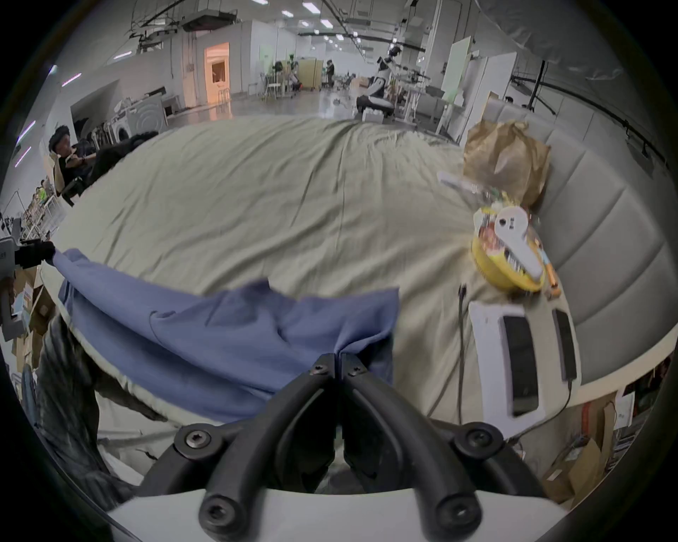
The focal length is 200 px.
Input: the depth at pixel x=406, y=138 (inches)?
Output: It's roughly 27.6in from the lens.
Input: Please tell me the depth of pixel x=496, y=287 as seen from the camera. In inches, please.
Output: Close to 11.1in.
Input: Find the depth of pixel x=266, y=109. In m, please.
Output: Its depth is about 3.031m.
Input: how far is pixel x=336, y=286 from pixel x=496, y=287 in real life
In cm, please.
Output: About 28.2cm, straight-line.
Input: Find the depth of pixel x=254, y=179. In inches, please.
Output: 15.1in.
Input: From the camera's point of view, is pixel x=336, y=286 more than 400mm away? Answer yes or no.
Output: no
